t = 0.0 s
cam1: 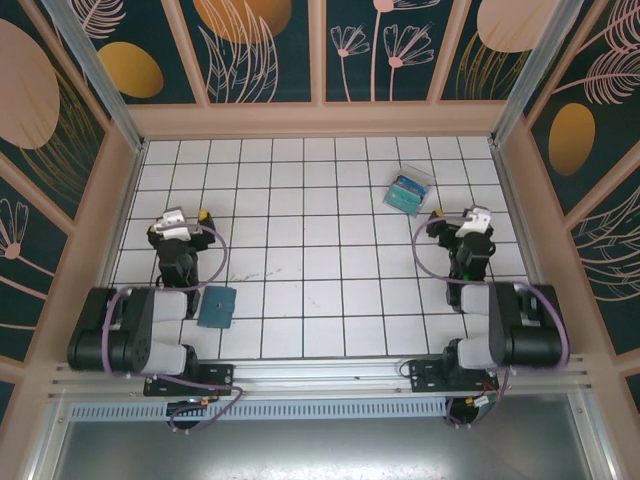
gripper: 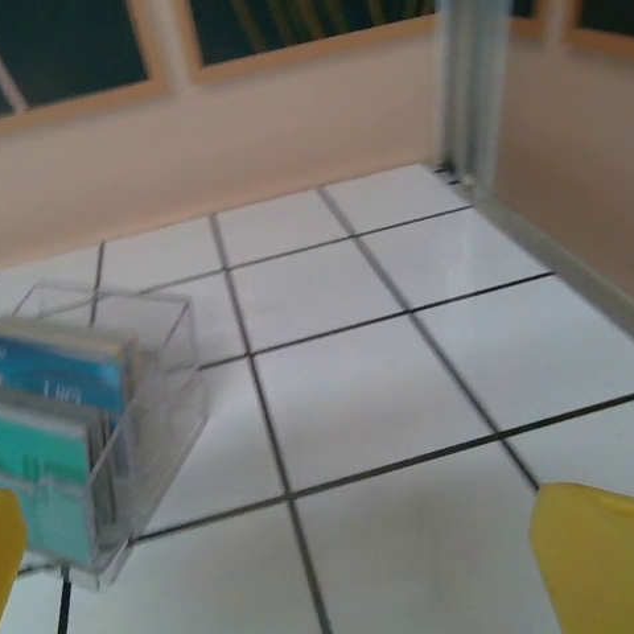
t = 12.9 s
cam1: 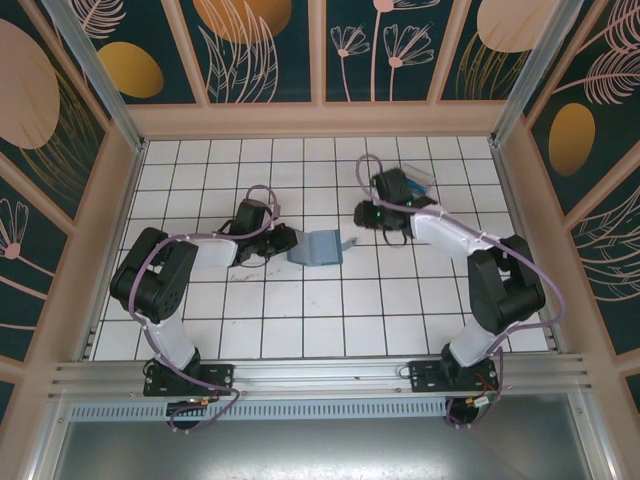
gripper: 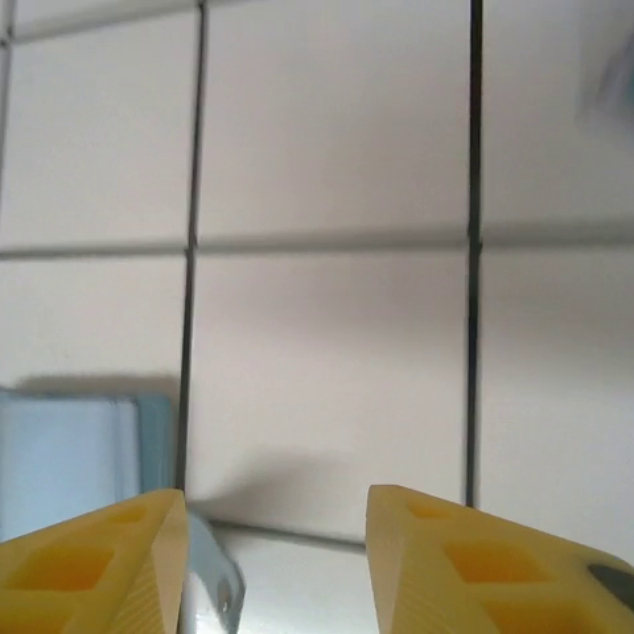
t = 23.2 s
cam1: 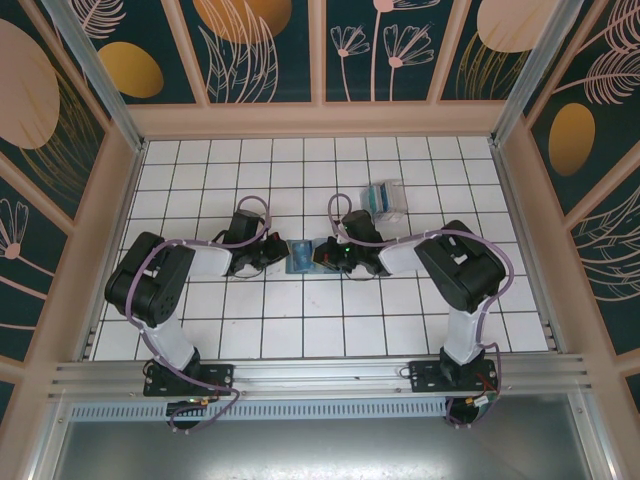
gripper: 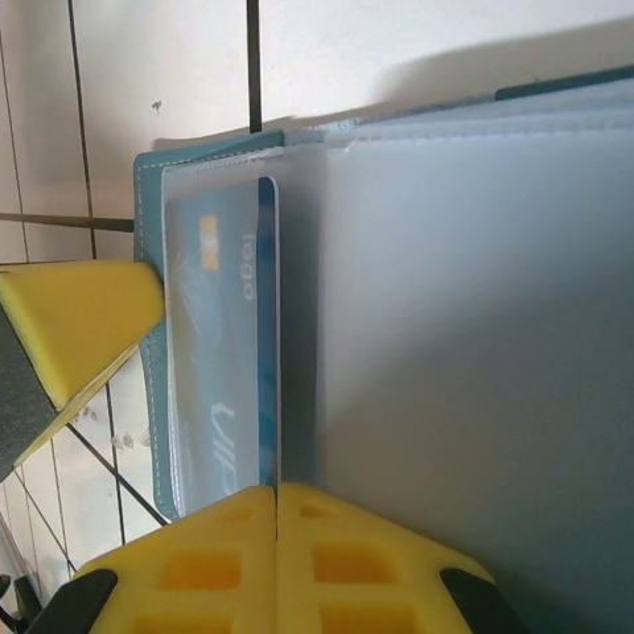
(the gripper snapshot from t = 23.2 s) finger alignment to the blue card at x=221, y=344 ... 0.011 metres left, 0.019 metres up
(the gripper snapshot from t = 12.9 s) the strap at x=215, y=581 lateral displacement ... 0.019 metres left
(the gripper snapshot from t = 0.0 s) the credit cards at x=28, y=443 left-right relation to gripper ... Left
